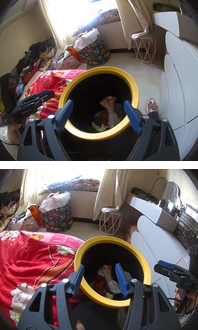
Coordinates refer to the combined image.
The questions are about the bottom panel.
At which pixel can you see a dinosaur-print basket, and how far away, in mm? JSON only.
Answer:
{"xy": [58, 218], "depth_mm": 938}

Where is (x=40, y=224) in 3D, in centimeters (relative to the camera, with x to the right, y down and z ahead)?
(-117.6, -46.9, 116.7)

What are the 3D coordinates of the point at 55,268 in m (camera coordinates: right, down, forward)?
(-0.130, 0.061, 0.198)

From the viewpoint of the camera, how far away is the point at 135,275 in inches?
11.20

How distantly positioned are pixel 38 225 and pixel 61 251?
1.402 m

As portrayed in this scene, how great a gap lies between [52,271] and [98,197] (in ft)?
3.805

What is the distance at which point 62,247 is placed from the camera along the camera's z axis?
0.257 meters

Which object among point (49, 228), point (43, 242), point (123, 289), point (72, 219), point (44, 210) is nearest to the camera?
point (123, 289)

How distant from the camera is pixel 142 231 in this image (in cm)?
62.8

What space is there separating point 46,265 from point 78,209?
52.48 inches

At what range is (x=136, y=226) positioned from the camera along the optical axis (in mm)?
1034

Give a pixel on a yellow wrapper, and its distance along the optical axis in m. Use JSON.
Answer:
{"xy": [109, 296], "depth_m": 0.294}

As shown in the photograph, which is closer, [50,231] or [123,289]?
[123,289]

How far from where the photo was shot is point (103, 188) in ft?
2.889

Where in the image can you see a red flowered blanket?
(31, 263)

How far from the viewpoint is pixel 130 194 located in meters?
0.921

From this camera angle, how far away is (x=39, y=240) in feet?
0.764

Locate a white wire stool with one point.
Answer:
[110, 223]

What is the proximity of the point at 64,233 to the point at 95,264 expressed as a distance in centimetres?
100.4

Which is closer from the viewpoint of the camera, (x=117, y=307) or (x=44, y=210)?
(x=117, y=307)

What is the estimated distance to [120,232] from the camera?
1398mm
